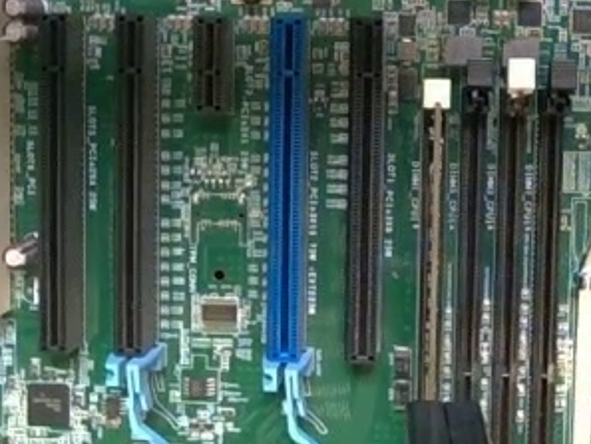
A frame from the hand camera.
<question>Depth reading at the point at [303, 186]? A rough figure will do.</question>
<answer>approx. 21 centimetres</answer>
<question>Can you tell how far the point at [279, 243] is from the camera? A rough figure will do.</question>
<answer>approx. 21 centimetres</answer>
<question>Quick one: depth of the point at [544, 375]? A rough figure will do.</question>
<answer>approx. 21 centimetres</answer>
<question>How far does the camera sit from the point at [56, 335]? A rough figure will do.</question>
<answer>approx. 22 centimetres</answer>
